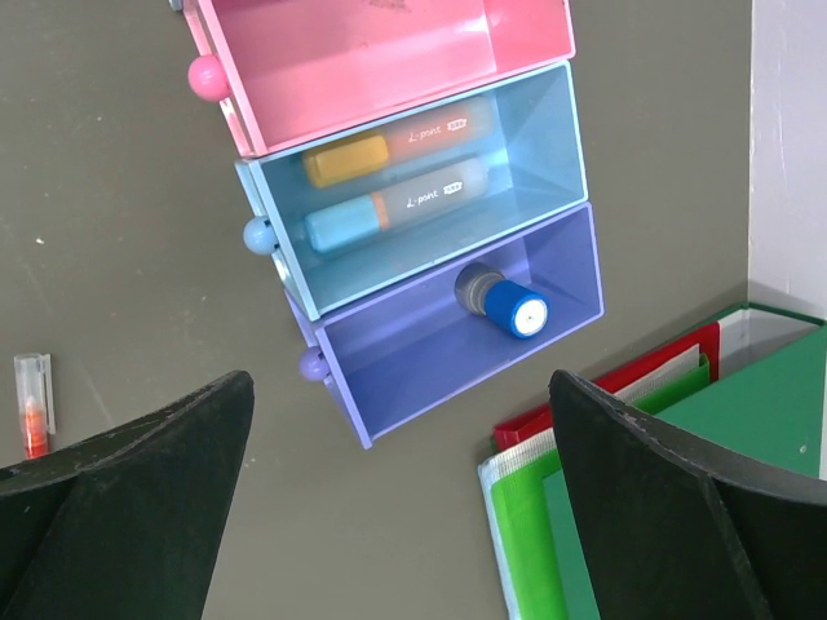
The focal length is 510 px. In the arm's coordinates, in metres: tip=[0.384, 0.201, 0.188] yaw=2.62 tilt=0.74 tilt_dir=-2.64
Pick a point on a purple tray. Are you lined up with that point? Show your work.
Purple tray: pixel (401, 349)
Where the gripper would land if it went straight down: (313, 308)
Error right in the image ≈ 0.076 m
Error up in the image ≈ -0.051 m
Image right, in the arm's axes = (cos(yaw), sin(yaw)) = (cos(2.62), sin(2.62)) = (-0.867, 0.498)
Image up, in the arm's axes = (-sin(yaw), cos(yaw)) = (-0.498, -0.867)
Move = error right × image right + error up × image up = 0.076 × (-0.867, 0.498) + (-0.051) × (-0.498, -0.867) = (-0.040, 0.082) m
Target = tip + move = (0.384, 0.201) + (-0.040, 0.082) = (0.344, 0.283) m
Distance to move = √((-0.040)² + 0.082²) = 0.091 m
Lined up (within 0.02 m)? 0.091 ≥ 0.02, so no
